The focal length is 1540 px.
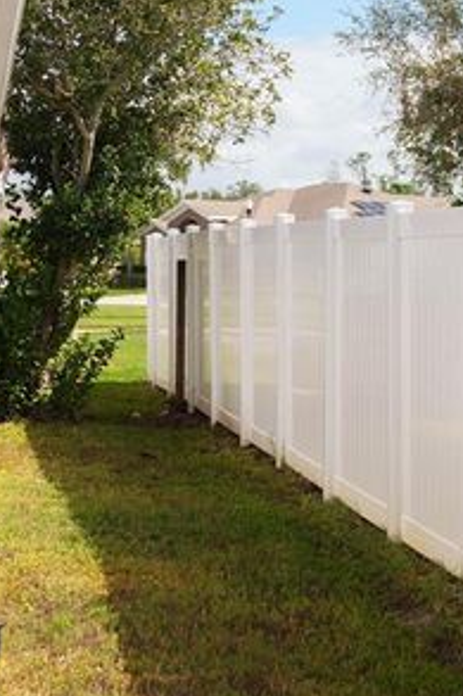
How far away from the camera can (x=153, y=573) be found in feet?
25.6

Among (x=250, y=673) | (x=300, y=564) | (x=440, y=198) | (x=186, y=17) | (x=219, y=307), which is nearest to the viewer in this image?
(x=250, y=673)

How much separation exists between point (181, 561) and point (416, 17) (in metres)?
27.5

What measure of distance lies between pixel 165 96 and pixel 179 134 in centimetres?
185

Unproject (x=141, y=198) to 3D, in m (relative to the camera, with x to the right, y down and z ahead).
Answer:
(-1.01, -1.67, 17.10)

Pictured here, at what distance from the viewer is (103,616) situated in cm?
696

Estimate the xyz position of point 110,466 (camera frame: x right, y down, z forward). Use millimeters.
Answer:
(-930, 906, 12088)

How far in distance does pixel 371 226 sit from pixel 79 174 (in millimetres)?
10572

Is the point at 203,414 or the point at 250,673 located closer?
the point at 250,673

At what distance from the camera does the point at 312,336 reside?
10321 millimetres

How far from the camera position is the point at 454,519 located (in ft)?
23.8

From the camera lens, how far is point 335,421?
964 centimetres

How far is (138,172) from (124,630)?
1161 centimetres

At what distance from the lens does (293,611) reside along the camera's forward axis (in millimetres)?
6983

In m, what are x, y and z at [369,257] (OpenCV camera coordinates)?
(0.78, -0.51, 8.69)

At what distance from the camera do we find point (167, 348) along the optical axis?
61.7 feet

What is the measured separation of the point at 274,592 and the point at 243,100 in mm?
15843

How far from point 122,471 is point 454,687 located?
631 cm

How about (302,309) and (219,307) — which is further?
(219,307)

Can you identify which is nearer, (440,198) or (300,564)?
(300,564)

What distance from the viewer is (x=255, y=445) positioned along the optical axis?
12.9 metres

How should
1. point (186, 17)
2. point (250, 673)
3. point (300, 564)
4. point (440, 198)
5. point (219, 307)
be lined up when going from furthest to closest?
1. point (440, 198)
2. point (186, 17)
3. point (219, 307)
4. point (300, 564)
5. point (250, 673)

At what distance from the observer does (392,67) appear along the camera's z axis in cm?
3420
